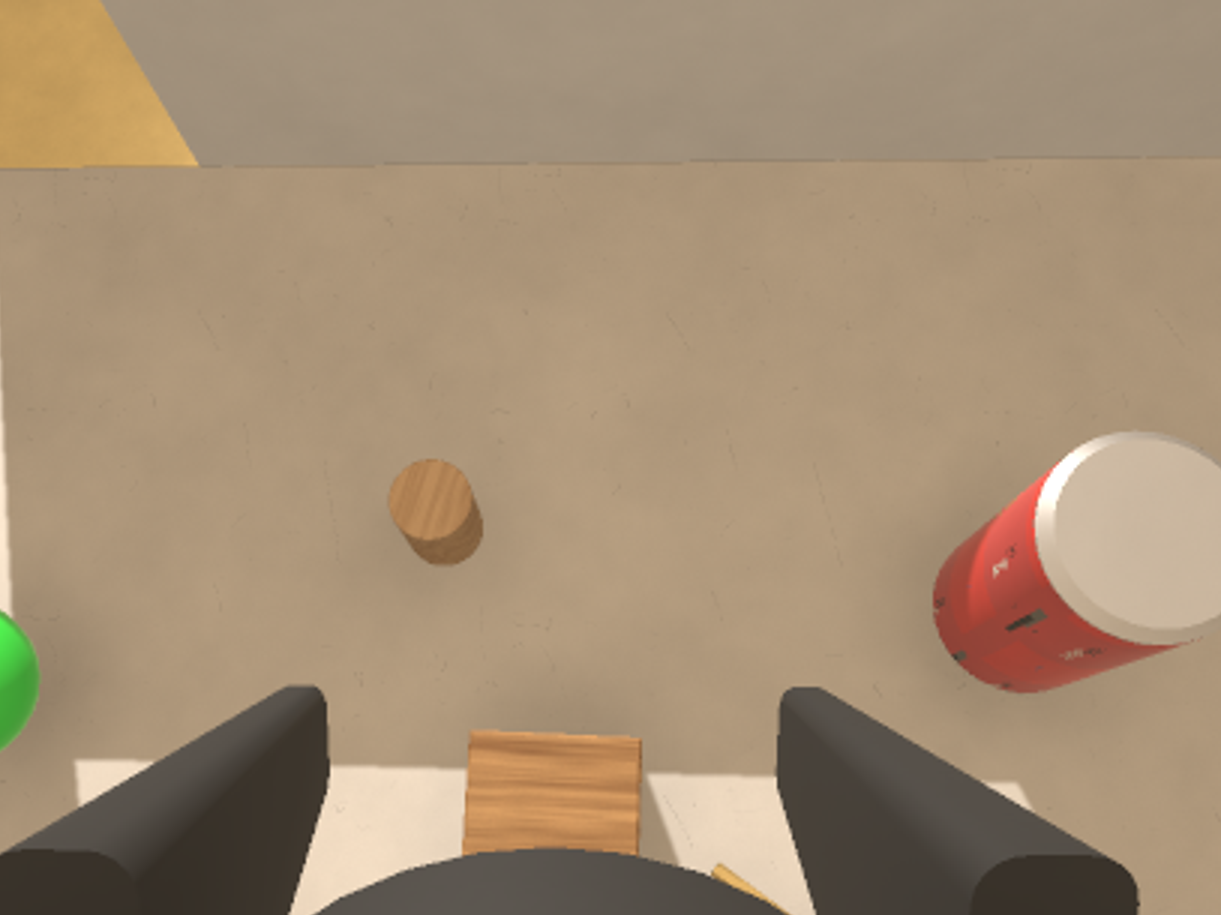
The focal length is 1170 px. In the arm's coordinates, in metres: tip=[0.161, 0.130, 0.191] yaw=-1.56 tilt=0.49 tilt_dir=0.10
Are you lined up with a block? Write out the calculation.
Block: pixel (553, 793)
Where the gripper would land: (582, 798)
Gap right in the picture ~ -0.010 m
Gap up in the picture ~ 0.002 m
Picture right, in the arm's axes = (cos(yaw), sin(yaw)) = (cos(-1.56), sin(-1.56)) = (0.011, -1.000)
Picture up, in the arm's axes = (-sin(yaw), cos(yaw)) = (1.000, 0.011)
Move = gap right * picture right + gap up * picture up = -0.010 * (0.011, -1.000) + 0.002 * (1.000, 0.011) = (0.002, 0.010) m
Target = tip + move = (0.161, 0.130) + (0.002, 0.010) = (0.163, 0.140) m
Length of the move = sqrt(0.002**2 + 0.010**2) = 0.010 m
Lined up (within 0.02 m)? 0.010 < 0.02, so yes
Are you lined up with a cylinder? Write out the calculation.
Cylinder: pixel (436, 511)
Where the gripper would land: (582, 798)
Gap right in the picture ~ -0.056 m
Gap up in the picture ~ 0.107 m
Picture right, in the arm's axes = (cos(yaw), sin(yaw)) = (cos(-1.56), sin(-1.56)) = (0.011, -1.000)
Picture up, in the arm's axes = (-sin(yaw), cos(yaw)) = (1.000, 0.011)
Move = gap right * picture right + gap up * picture up = -0.056 * (0.011, -1.000) + 0.107 * (1.000, 0.011) = (0.106, 0.057) m
Target = tip + move = (0.161, 0.130) + (0.106, 0.057) = (0.267, 0.187) m
Length of the move = sqrt(0.106**2 + 0.057**2) = 0.120 m
Lined up (within 0.02 m)? 0.120 >= 0.02, so no
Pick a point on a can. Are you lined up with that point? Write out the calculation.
Can: pixel (1102, 565)
Where the gripper would land: (582, 798)
Gap right in the picture ~ 0.154 m
Gap up in the picture ~ 0.066 m
Picture right, in the arm's axes = (cos(yaw), sin(yaw)) = (cos(-1.56), sin(-1.56)) = (0.011, -1.000)
Picture up, in the arm's axes = (-sin(yaw), cos(yaw)) = (1.000, 0.011)
Move = gap right * picture right + gap up * picture up = 0.154 * (0.011, -1.000) + 0.066 * (1.000, 0.011) = (0.068, -0.153) m
Target = tip + move = (0.161, 0.130) + (0.068, -0.153) = (0.229, -0.023) m
Length of the move = sqrt(0.068**2 + (-0.153)**2) = 0.167 m
Lined up (within 0.02 m)? 0.167 >= 0.02, so no
